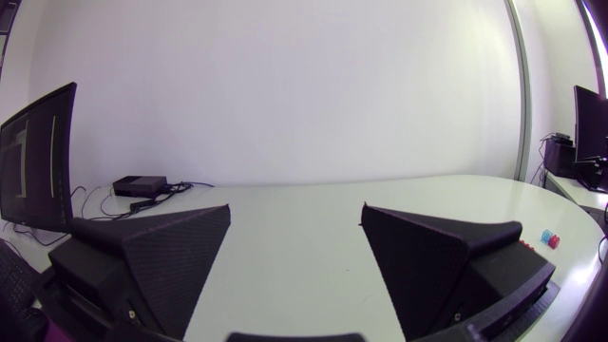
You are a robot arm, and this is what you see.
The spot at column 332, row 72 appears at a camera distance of 73.7cm.
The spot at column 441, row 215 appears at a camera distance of 48.8cm.
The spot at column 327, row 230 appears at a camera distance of 49.4cm.
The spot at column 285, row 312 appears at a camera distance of 25.8cm.
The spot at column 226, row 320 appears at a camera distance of 23.4cm.
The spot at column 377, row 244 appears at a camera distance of 9.0cm.
